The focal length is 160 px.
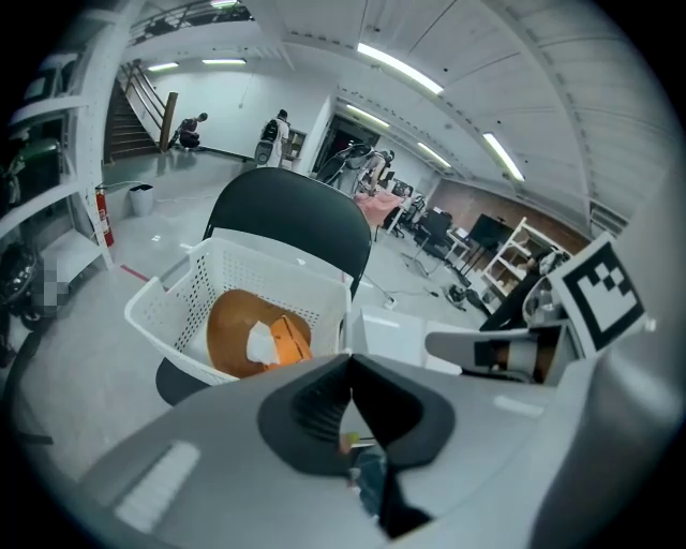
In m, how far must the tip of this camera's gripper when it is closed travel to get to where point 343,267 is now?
0.325

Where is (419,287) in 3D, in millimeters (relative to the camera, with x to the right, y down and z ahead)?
(962, 182, 2077)

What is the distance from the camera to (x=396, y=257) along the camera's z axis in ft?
8.415

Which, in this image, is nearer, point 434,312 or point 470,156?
point 434,312

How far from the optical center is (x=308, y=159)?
374.9cm

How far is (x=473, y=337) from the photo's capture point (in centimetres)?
10.7

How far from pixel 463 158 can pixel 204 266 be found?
575.9cm

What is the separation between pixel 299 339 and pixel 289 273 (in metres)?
0.145

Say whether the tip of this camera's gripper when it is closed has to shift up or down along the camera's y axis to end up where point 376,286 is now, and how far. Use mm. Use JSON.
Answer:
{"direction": "down", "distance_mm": 73}

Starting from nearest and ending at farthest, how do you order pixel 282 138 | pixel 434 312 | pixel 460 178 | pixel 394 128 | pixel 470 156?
pixel 434 312 → pixel 282 138 → pixel 470 156 → pixel 394 128 → pixel 460 178

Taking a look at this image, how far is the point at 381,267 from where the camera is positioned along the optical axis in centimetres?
204.3

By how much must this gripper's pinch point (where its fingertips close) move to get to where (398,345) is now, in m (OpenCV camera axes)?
(0.173, 0.207, 0.437)

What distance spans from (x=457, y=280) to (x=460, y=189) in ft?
11.729

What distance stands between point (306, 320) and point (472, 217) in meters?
5.470

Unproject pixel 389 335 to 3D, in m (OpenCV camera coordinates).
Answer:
(0.154, 0.227, 0.573)

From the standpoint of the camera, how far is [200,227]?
1.151 metres

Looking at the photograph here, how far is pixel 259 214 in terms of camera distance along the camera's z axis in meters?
0.364

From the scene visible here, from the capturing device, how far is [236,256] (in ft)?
1.064

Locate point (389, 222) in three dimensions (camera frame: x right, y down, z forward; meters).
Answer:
(1.003, -1.267, 3.770)

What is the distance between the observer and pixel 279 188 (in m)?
0.358

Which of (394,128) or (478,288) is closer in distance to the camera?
(478,288)

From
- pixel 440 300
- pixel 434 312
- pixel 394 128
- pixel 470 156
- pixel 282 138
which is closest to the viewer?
pixel 434 312

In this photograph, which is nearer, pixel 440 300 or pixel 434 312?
pixel 434 312

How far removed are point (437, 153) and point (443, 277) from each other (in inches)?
147.47

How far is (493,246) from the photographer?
2.880 m

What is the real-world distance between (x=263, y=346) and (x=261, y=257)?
0.610ft

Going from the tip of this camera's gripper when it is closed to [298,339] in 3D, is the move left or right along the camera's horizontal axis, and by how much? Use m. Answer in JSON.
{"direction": "left", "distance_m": 0.109}
